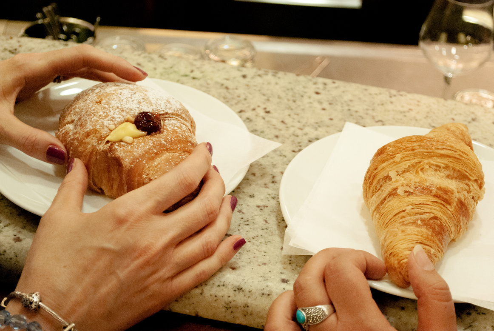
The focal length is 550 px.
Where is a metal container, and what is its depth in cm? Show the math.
Location: (69, 29)
Edges: (21, 30), (95, 30)
Size in pixels = 95 - 21 = 74 px
Actual size ≈ 10.0 cm
Depth = focal length × actual size / size in pixels = 550 × 10.0 / 74 = 74.3 cm
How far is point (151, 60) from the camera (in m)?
0.58
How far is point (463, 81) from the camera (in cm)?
78.6
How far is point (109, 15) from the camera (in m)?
0.88
